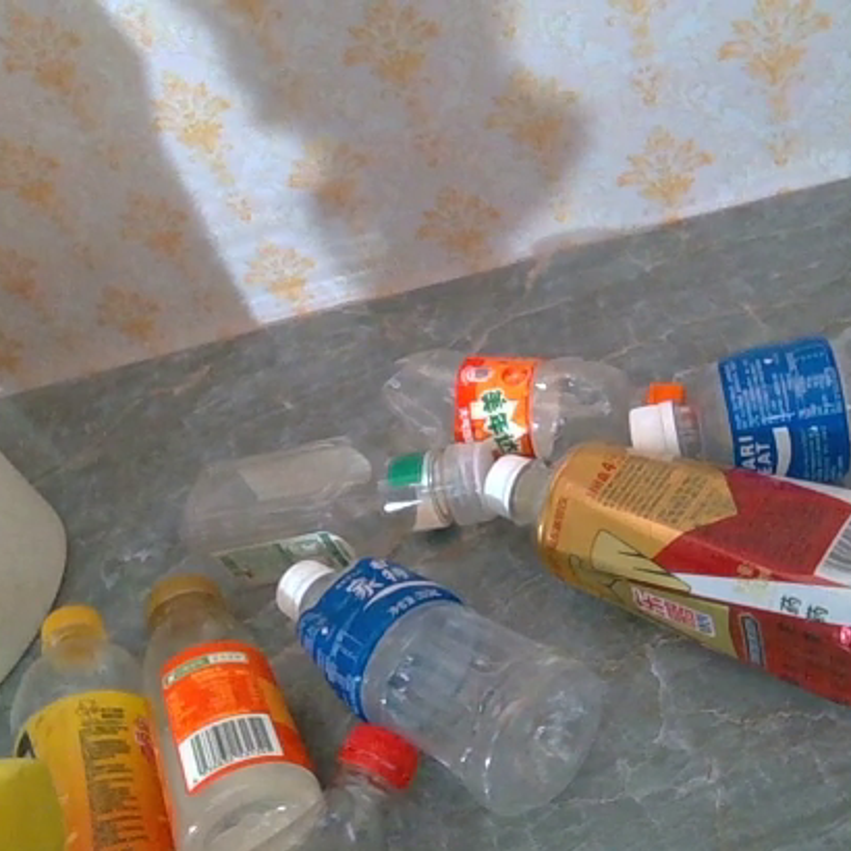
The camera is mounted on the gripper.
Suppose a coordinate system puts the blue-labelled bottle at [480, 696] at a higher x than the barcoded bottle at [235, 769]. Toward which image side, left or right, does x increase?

right

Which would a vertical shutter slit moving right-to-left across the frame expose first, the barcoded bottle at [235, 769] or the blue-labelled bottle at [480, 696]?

the blue-labelled bottle

